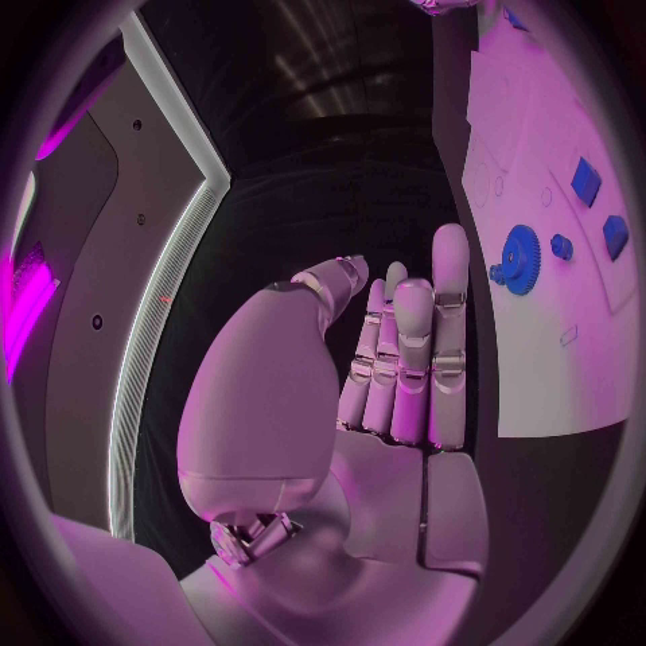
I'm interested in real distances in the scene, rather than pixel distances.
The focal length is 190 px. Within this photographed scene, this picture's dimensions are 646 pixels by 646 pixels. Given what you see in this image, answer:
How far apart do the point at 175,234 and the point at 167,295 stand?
0.412m

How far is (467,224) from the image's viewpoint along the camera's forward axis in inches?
11.36

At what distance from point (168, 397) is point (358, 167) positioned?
5.493 ft

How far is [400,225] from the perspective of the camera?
29.54 inches

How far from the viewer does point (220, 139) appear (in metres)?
1.209

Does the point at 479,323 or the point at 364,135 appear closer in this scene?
the point at 479,323

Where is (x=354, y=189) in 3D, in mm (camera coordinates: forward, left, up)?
(903, -162, 600)

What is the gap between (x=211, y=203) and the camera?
1368 mm

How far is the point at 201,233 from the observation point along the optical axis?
1301mm

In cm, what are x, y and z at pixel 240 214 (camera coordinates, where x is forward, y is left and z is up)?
(120.4, 64.6, 66.4)

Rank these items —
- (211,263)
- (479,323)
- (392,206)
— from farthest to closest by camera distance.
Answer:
(211,263) → (392,206) → (479,323)

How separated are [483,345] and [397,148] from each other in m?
1.158

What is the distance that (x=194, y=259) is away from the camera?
122.9cm

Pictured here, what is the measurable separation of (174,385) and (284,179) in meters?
1.358

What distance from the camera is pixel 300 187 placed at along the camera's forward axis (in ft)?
3.476

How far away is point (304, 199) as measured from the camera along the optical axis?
3.303 ft

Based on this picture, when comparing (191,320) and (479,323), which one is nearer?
(479,323)

